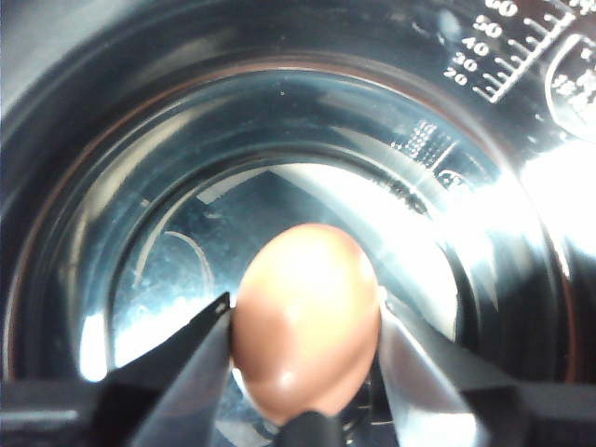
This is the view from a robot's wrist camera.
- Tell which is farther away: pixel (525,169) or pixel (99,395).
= pixel (525,169)
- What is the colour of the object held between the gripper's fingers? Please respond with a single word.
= Orange
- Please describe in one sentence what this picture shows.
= A gripper holds a brown-orange egg above the shiny metal interior of a pot with measurement markings on its wall.
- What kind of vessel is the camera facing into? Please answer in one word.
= Pot
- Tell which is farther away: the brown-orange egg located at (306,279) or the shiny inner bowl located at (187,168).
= shiny inner bowl
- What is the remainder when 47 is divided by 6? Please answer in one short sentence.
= The remainder is 5.
